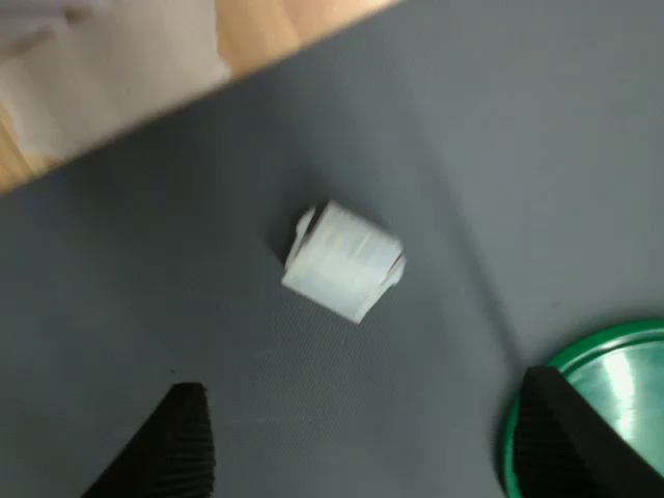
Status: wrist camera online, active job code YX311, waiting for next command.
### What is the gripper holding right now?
Nothing

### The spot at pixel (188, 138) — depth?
17.0 centimeters.

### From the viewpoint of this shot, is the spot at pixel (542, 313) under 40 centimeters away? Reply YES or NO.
YES.

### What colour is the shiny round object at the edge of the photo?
Green

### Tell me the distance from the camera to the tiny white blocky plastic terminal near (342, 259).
16.4 centimeters.

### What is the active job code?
The active job code is YX311.

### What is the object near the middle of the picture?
It is a small, white, blocky piece that looks like plastic.

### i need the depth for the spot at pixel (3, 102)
16.8 centimeters.

